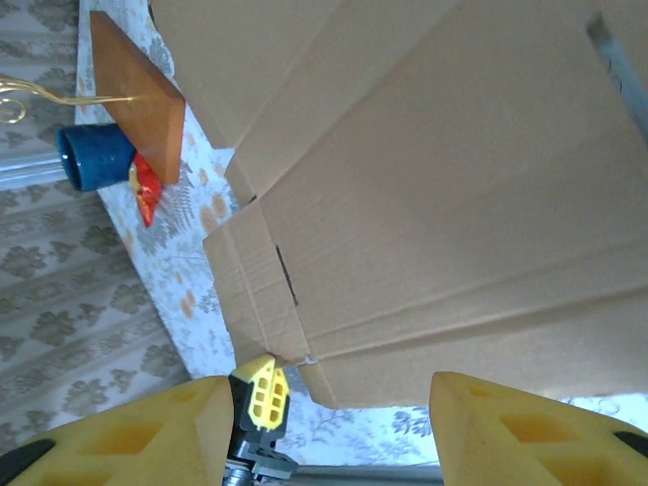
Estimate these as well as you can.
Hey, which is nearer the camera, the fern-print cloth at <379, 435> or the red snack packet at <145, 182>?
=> Closer: the fern-print cloth
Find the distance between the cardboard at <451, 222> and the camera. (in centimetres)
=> Approximately 22.8 centimetres.
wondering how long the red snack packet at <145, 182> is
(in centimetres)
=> around 8.2 centimetres
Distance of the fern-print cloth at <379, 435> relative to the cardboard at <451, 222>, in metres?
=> It comes to 0.243 metres.
